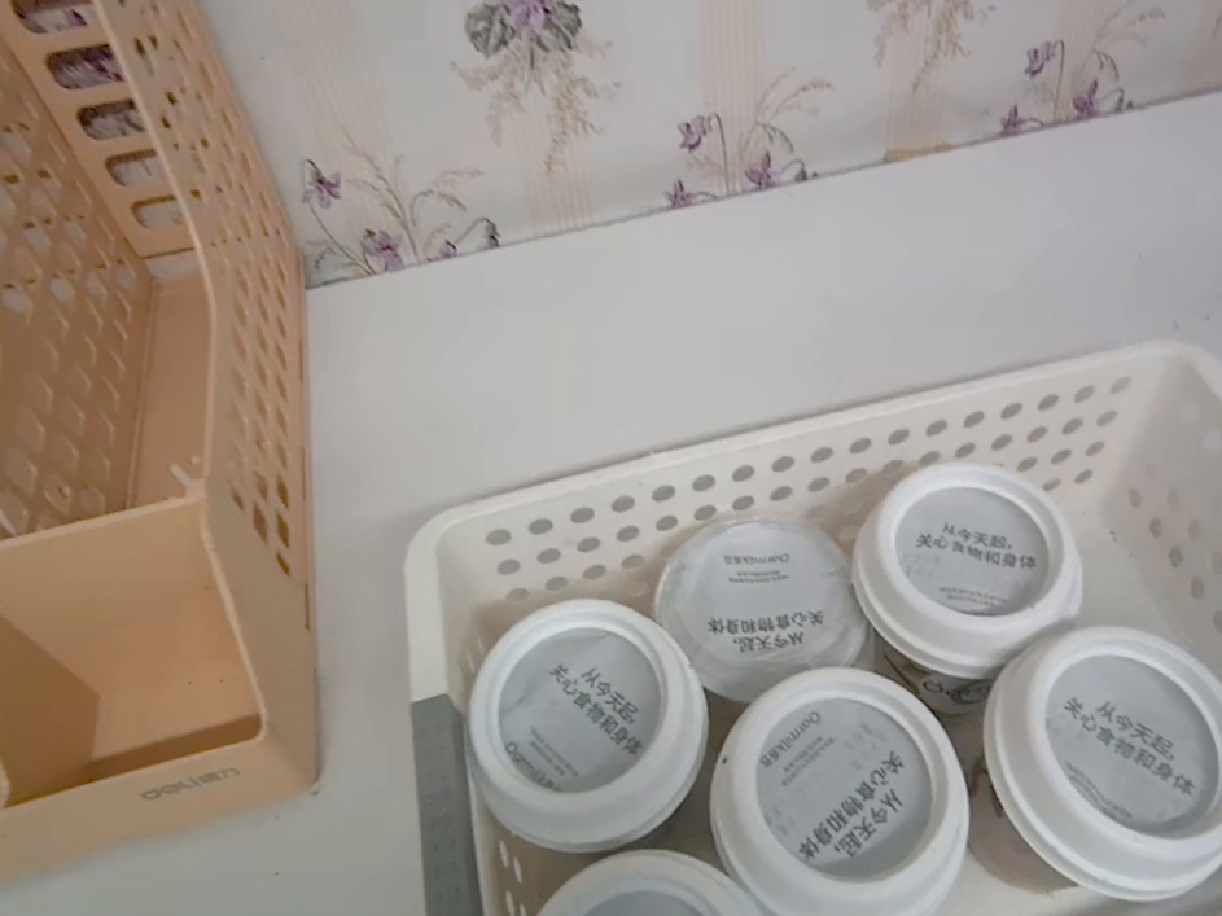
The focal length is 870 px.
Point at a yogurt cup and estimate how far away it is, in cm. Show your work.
Position in the image: (835, 787)
Endpoints: (745, 889), (942, 726)
Span in the image = √((942 - 745)² + (889 - 726)²) = 256 px
Physical span ≈ 6.8 cm
Depth = focal length × physical span / span in the image = 870 × 6.8 / 256 = 23.1 cm
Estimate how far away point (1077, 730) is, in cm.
25.1
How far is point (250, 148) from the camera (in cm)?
44.9
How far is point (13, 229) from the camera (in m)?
0.36
